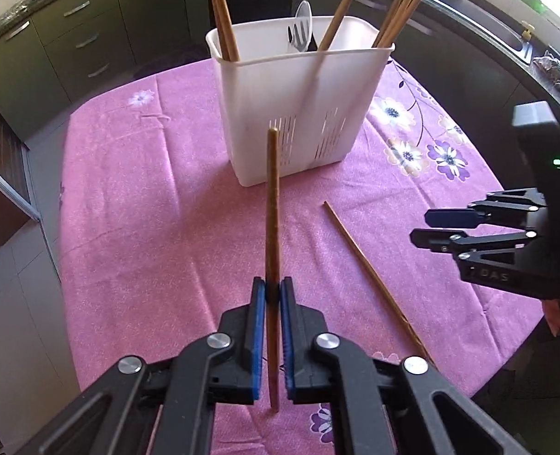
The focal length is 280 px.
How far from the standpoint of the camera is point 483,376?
0.722 ft

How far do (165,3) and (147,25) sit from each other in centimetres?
17.4

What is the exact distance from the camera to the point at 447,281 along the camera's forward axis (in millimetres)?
267

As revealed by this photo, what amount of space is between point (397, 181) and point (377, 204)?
4.7 cm

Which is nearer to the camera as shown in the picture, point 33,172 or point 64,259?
point 64,259

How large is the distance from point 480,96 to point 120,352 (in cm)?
90.1

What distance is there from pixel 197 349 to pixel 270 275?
5.6cm

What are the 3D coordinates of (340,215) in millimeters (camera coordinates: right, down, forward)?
(63, -12, 292)

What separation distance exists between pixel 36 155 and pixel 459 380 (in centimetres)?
196.5

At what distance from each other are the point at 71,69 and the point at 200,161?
152.1 centimetres

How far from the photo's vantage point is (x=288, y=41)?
20.7 cm

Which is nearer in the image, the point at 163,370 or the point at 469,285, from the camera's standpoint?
the point at 163,370

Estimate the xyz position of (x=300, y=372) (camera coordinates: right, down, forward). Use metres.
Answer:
(0.006, 0.043, 0.075)

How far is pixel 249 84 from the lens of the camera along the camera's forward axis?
173 mm

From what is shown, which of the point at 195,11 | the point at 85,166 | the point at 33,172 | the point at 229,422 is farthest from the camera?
the point at 195,11

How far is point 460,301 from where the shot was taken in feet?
0.84

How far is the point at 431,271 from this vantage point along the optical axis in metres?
0.27

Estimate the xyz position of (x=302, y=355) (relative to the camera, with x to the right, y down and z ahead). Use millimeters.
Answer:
(7, 40, 81)

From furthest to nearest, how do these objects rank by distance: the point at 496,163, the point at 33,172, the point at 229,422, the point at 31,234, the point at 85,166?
the point at 33,172, the point at 31,234, the point at 496,163, the point at 85,166, the point at 229,422

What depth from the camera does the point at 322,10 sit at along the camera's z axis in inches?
29.57

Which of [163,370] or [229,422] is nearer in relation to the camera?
[163,370]

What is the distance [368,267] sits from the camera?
26.6cm

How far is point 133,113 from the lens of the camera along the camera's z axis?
1.130ft
